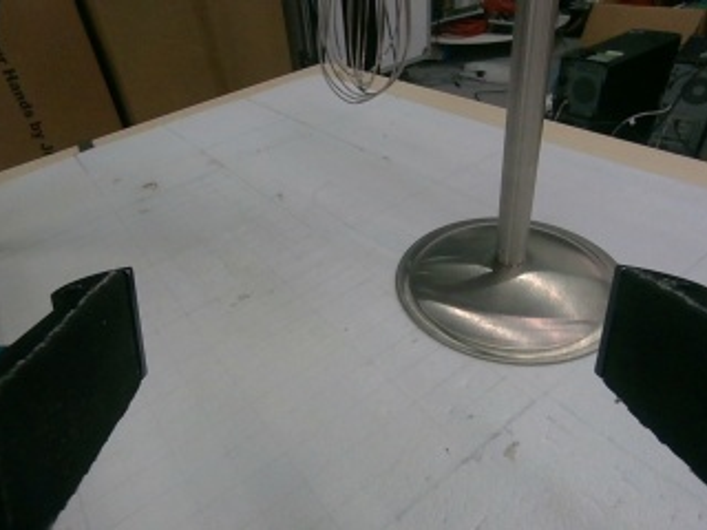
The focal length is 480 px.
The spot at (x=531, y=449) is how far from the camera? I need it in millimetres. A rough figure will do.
~237 mm.
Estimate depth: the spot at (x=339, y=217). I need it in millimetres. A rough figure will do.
~417 mm.
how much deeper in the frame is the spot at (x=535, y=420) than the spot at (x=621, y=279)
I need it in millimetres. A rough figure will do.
~166 mm.
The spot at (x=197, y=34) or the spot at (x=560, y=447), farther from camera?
The spot at (x=197, y=34).
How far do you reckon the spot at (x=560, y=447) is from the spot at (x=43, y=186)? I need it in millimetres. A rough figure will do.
~576 mm.
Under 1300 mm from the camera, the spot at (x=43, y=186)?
Yep.
